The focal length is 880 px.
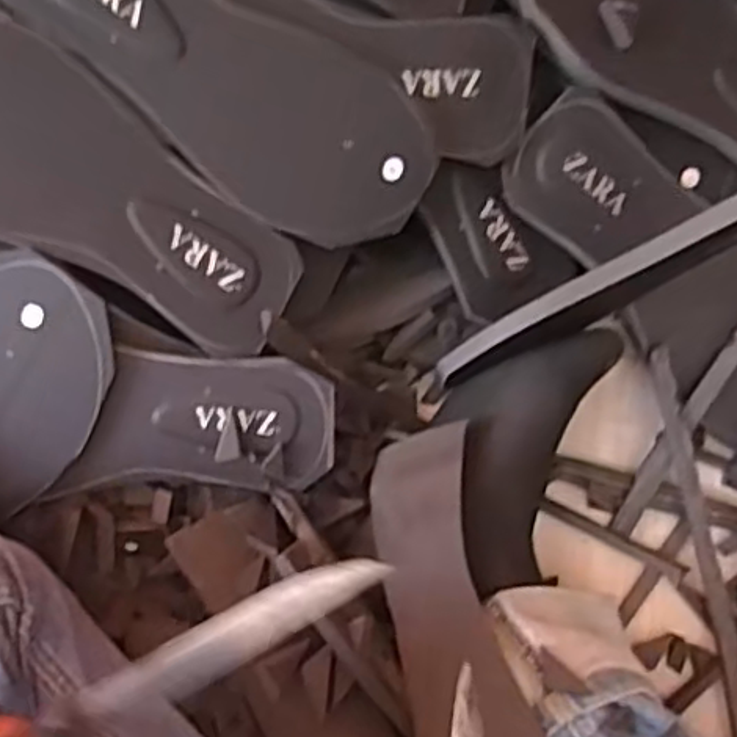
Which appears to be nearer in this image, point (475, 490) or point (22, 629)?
point (22, 629)

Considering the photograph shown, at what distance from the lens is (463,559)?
1.582ft

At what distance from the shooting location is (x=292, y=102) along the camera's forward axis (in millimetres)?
498

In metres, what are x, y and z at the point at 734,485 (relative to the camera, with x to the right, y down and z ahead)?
(0.234, 0.077, 0.592)

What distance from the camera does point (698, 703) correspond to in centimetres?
53.9

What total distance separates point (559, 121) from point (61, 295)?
1.007 feet

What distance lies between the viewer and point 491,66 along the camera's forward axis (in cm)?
53.0

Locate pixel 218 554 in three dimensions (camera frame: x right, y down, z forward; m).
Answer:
(-0.083, 0.103, 0.474)

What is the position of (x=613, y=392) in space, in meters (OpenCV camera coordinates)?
(0.161, 0.018, 0.609)

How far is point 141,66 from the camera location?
18.29 inches

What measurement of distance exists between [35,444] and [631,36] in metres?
0.41

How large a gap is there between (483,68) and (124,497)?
0.32m

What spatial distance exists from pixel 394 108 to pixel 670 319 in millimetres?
225

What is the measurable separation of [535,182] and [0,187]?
0.31 metres

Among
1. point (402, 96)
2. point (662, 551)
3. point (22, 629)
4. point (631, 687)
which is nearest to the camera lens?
point (22, 629)

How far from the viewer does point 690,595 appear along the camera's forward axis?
553 mm

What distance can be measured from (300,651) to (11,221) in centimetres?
27.5

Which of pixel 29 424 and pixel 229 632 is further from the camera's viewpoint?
pixel 29 424

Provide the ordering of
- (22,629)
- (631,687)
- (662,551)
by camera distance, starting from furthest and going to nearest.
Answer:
(662,551)
(631,687)
(22,629)

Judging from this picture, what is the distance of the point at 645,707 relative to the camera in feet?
1.49

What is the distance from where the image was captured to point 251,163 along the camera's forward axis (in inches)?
19.53

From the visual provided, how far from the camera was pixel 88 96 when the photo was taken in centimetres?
45.9
